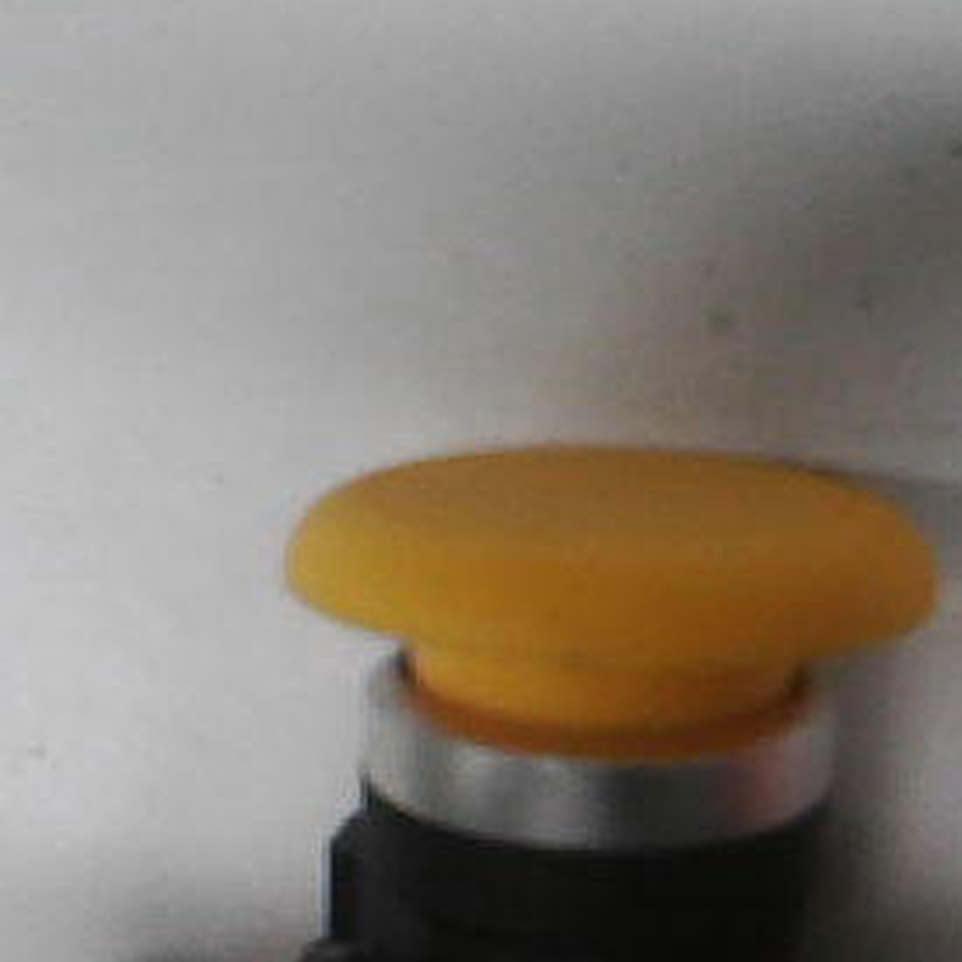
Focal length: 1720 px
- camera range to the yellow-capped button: 9.1 cm
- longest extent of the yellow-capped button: 3.9 cm
